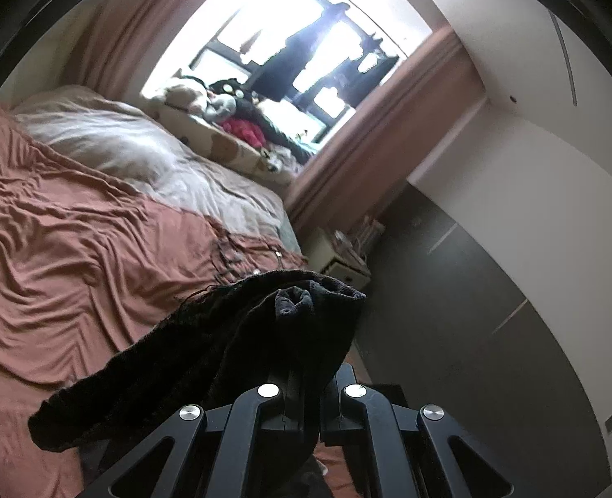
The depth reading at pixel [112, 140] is 26.9in.
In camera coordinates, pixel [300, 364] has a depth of 3.5in.
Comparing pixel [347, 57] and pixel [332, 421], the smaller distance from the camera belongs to pixel [332, 421].
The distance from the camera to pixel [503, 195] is 49.3in.
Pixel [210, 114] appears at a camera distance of 49.9in.
